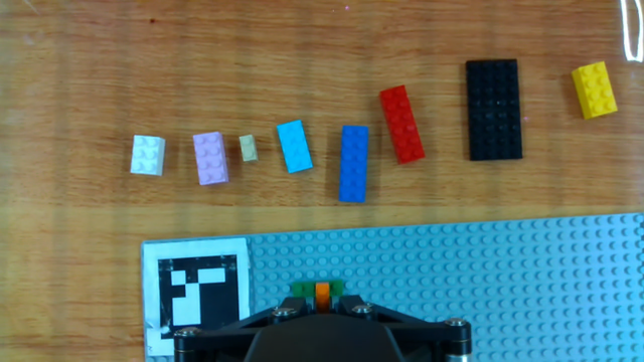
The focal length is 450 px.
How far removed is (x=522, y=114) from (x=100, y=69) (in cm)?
27.7

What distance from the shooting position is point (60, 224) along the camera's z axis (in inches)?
11.68

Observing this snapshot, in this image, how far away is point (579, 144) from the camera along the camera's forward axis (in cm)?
29.2

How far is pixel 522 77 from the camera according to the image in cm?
29.4

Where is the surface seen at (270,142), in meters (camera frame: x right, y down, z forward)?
(-0.037, -0.030, 0.297)

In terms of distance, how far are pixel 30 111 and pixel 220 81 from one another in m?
0.128

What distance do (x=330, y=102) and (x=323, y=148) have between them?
0.101 feet

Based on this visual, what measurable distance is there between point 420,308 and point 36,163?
10.48 inches

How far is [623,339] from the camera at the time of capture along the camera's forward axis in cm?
28.1

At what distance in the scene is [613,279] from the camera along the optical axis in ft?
0.938

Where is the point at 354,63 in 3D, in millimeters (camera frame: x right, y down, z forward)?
(19, -81, 298)

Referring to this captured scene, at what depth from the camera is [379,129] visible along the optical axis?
295mm

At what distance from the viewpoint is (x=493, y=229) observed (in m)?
0.288

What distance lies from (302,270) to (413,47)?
0.162 metres

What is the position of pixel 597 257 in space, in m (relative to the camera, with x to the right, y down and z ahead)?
(0.171, 0.044, 0.287)

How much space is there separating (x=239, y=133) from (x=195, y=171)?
0.038 m

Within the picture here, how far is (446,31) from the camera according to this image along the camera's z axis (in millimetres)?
297

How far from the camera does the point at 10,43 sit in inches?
11.94
